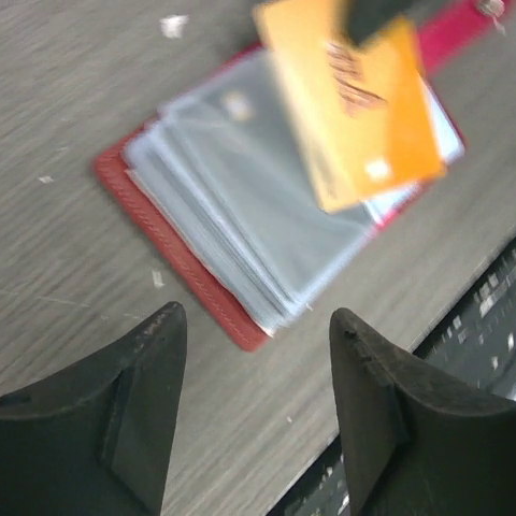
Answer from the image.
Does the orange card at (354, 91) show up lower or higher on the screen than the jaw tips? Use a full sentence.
In the image, the orange card at (354, 91) appears higher than the jaw tips.
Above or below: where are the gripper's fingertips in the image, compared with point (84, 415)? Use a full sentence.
The gripper's fingertips appear above point (84, 415) in the image.
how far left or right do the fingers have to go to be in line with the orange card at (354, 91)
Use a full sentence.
With respect to the gripper tips, the lateral displacement of the orange card at (354, 91) is 38 millimeters right.
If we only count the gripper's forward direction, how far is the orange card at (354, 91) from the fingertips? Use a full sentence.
For the fingertips to be even with the orange card at (354, 91), the arm must advance 86 millimeters.
